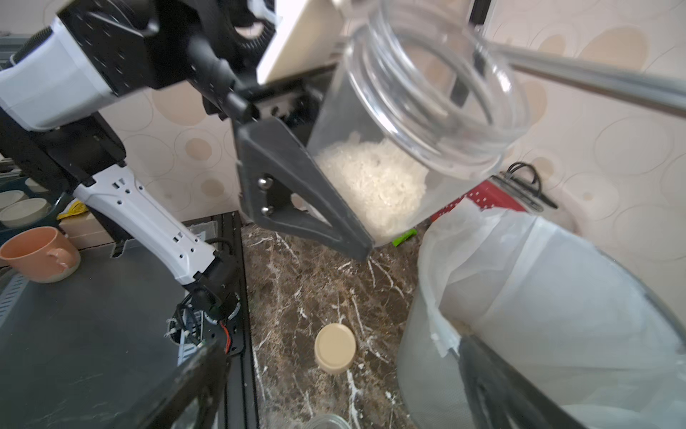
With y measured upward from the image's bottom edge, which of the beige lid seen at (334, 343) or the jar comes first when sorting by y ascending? the beige lid
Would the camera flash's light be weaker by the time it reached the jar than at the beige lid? no
